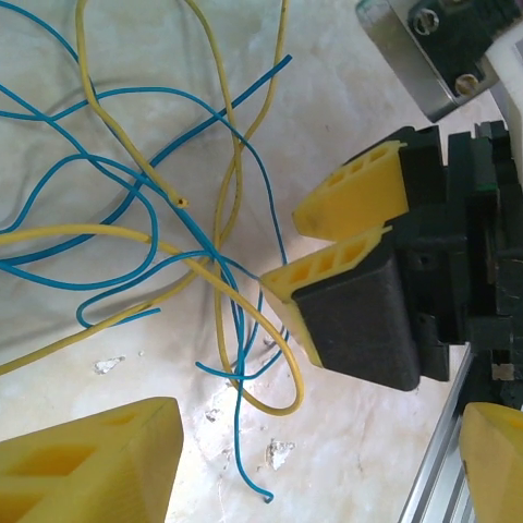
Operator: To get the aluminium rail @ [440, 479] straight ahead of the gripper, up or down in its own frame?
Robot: down
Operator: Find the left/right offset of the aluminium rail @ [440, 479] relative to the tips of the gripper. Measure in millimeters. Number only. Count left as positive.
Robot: -84
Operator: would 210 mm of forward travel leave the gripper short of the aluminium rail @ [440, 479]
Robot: No
